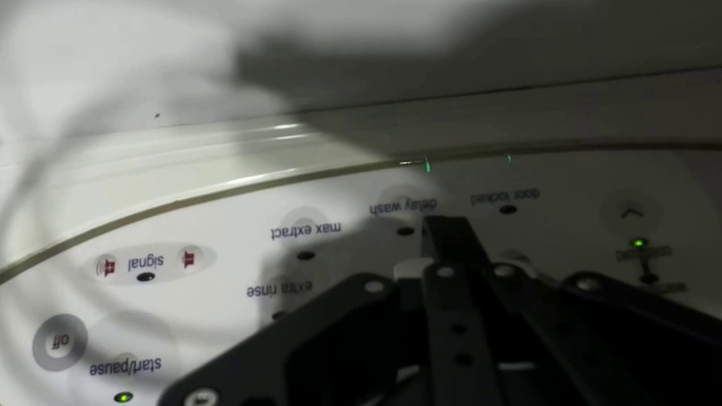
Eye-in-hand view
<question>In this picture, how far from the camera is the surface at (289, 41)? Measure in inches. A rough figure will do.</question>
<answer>It's 7 inches away.</answer>
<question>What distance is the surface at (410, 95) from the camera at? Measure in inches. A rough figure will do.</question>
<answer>Close to 8 inches.</answer>
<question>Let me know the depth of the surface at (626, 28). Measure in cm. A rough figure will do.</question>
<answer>I'd estimate 19 centimeters.</answer>
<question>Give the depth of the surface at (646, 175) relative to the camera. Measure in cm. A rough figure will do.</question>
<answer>Its depth is about 19 centimeters.</answer>
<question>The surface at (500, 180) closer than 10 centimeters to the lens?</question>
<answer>Nope</answer>
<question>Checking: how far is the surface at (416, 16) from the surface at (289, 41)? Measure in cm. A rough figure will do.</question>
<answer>Just about 5 centimeters.</answer>
